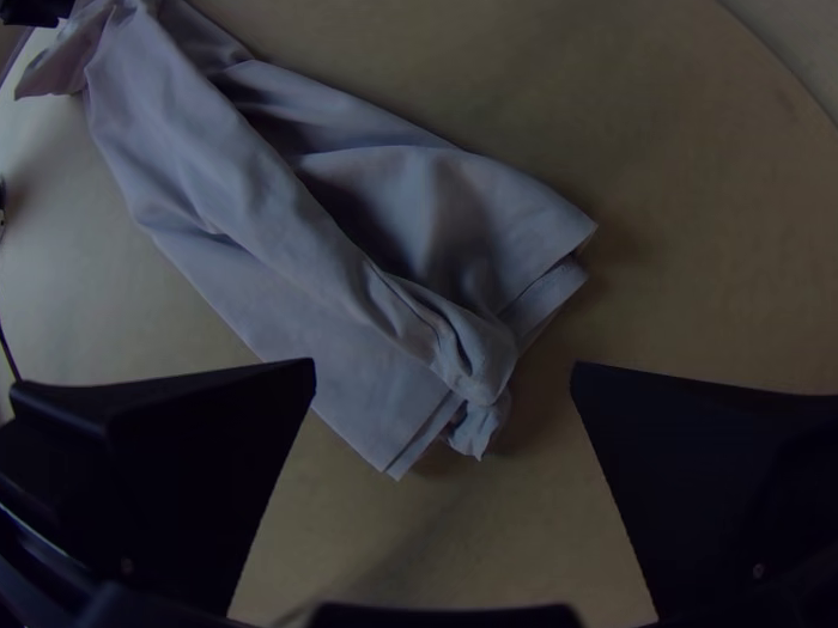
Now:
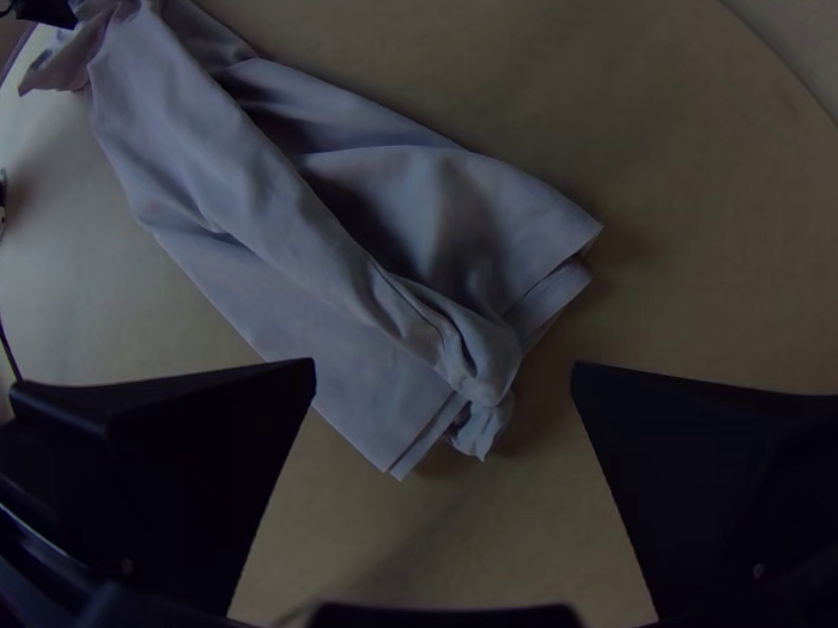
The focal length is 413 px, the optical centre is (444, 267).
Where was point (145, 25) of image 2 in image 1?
[142, 28]
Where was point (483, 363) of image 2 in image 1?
[478, 362]
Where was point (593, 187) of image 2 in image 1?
[588, 185]
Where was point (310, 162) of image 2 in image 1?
[306, 162]
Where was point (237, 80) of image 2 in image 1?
[234, 82]
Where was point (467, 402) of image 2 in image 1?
[463, 401]
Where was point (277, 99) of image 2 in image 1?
[273, 101]
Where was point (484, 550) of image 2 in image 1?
[482, 550]
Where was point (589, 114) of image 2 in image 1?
[585, 113]
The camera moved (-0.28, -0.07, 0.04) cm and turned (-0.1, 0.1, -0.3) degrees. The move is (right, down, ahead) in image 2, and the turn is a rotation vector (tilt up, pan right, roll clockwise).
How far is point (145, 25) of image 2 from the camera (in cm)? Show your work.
In image 1: (142, 28)
Lens distortion: too large to triangulate
Depth by eye ≈ 22.8 cm
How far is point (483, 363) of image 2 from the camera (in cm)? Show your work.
In image 1: (478, 362)
Lens distortion: small
Without the rotation = (478, 362) rotated by (0.1, -0.1, 0.3) degrees = (477, 361)
Disparity in x = 477 - 483 = -6 px, too small to triangulate
Depth by eye ≈ 19.5 cm
